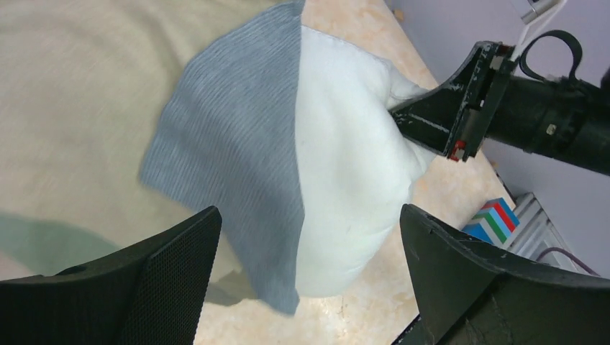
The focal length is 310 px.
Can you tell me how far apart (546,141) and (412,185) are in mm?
110

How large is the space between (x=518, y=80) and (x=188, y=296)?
0.906 ft

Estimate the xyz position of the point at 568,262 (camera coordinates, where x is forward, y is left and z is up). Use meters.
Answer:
(0.699, -0.589, -0.206)

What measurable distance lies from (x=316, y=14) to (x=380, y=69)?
40.1 centimetres

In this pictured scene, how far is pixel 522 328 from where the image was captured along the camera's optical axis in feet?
0.208

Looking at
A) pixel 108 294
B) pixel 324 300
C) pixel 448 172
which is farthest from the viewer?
pixel 448 172

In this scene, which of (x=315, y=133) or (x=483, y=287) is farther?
(x=315, y=133)

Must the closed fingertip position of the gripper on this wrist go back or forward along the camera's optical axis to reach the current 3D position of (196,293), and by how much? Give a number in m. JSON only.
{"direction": "back", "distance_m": 0.032}

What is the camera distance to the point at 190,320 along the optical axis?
0.113 metres

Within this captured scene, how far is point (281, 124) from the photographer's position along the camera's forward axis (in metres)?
0.221

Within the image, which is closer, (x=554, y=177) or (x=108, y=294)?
(x=108, y=294)

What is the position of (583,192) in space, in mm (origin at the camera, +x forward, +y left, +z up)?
(647, -577, -43)

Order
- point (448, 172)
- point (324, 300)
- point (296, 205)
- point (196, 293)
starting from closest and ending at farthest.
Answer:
1. point (196, 293)
2. point (296, 205)
3. point (324, 300)
4. point (448, 172)

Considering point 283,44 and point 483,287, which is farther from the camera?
point 283,44

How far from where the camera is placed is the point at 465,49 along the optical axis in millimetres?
700

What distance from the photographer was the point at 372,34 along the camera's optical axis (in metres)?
0.675

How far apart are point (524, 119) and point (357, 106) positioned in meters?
0.131

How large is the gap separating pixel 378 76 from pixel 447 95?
0.064 m

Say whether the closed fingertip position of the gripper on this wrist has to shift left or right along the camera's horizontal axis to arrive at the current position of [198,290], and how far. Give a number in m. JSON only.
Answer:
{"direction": "left", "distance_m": 0.043}

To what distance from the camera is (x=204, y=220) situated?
0.417ft

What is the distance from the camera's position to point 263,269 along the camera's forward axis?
0.727ft

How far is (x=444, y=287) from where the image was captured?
0.100 meters

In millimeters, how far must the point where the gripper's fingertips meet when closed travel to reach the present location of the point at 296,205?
81

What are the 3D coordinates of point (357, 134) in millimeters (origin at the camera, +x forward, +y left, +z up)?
(260, -39, 32)

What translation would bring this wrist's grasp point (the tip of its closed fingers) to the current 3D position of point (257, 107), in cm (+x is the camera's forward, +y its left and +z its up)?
(6.7, 3.7, 6.4)

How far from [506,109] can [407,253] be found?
179 millimetres

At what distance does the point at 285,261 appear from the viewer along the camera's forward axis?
0.223 meters
